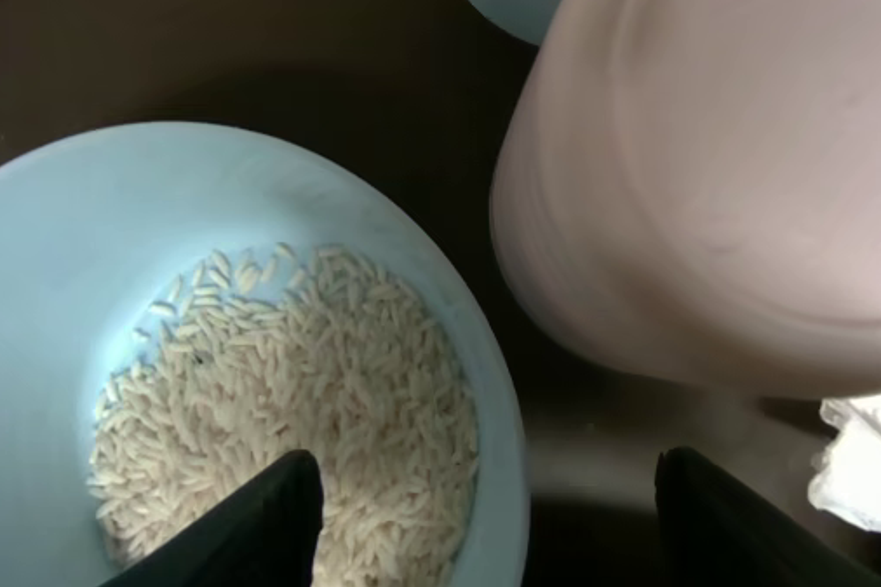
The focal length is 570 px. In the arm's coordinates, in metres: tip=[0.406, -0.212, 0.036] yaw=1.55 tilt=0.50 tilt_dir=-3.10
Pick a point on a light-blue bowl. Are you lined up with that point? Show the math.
Light-blue bowl: at (65, 239)
Going straight down, the gripper lands at: (490, 439)
Offset right in the picture ≈ -0.082 m
Offset up in the picture ≈ 0.041 m
Picture right, in the arm's axes = (cos(yaw), sin(yaw)) = (cos(1.55), sin(1.55)) = (0.021, 1.000)
Picture up, in the arm's axes = (-sin(yaw), cos(yaw)) = (-1.000, 0.021)
Move = offset right × picture right + offset up × picture up = -0.082 × (0.021, 1.000) + 0.041 × (-1.000, 0.021) = (-0.043, -0.081) m
Target = tip + move = (0.406, -0.212) + (-0.043, -0.081) = (0.363, -0.293) m
Distance to move = √((-0.043)² + (-0.081)²) = 0.092 m
Lined up (within 0.02 m)? 0.092 ≥ 0.02, so no
